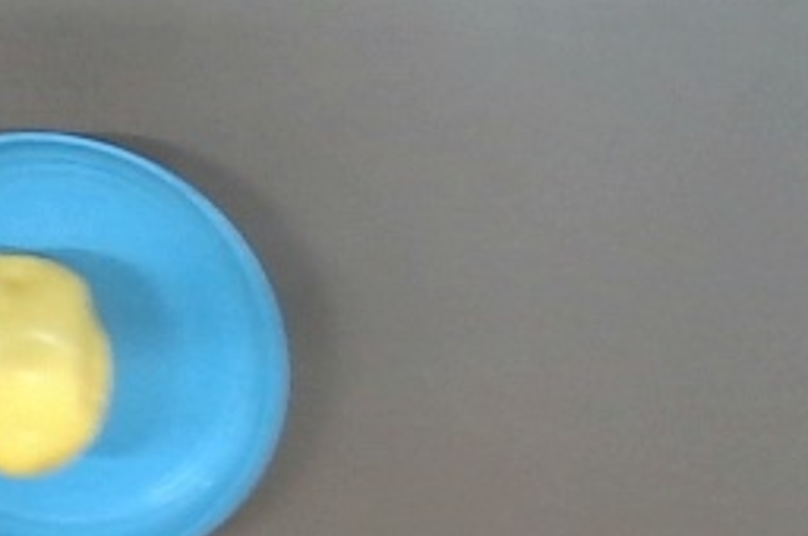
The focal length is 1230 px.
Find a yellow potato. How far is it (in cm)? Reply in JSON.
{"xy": [23, 364], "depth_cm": 47.8}
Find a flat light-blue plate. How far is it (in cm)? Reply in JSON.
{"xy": [181, 417], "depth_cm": 53.4}
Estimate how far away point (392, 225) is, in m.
0.508
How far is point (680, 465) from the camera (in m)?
0.534
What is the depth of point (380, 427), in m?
0.537
